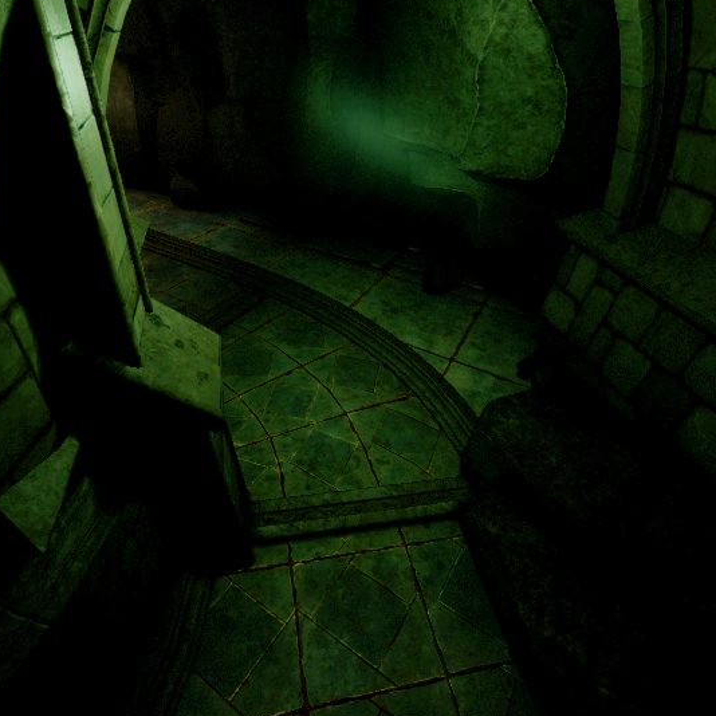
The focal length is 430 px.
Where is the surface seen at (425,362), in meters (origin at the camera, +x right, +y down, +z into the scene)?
(1.03, 0.08, 6.58)

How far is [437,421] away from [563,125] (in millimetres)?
3978

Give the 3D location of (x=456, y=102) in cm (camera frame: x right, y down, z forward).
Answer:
(139, -359, 625)

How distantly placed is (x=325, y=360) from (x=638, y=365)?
14.1 ft

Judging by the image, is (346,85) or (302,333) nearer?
(302,333)

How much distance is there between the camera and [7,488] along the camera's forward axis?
2.04 metres

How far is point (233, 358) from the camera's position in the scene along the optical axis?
667cm

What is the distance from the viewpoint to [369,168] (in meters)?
9.68

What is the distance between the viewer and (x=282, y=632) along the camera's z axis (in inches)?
145

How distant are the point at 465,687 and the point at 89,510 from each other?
3284 millimetres

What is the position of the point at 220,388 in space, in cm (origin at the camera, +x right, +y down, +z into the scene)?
(-97, 22, 300)

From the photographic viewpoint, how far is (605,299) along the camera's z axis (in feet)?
19.6

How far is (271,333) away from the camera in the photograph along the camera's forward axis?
7.30 meters

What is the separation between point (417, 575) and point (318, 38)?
7.95 meters

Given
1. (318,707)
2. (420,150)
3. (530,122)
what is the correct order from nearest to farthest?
(318,707) < (530,122) < (420,150)

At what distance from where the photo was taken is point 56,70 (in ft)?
5.62

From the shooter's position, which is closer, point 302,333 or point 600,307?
point 600,307

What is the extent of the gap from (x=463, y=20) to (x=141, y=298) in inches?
201

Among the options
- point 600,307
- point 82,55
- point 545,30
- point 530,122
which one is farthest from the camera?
point 600,307

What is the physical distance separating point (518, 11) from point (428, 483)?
5.09m

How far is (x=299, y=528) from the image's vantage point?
4.42m

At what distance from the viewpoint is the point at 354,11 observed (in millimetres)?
6918

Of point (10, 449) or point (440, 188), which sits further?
point (440, 188)
